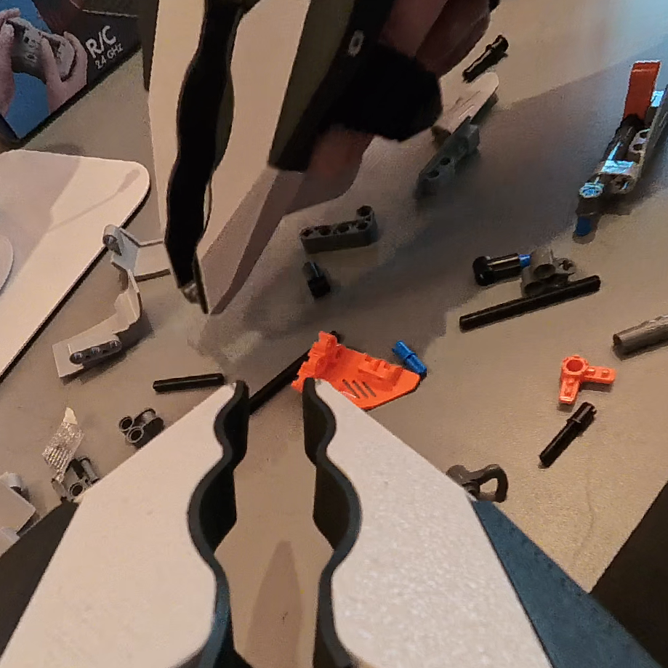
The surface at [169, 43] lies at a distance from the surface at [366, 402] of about 5.2in.
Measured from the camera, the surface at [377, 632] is 2.7in away.
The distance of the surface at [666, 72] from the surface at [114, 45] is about 13.5in.
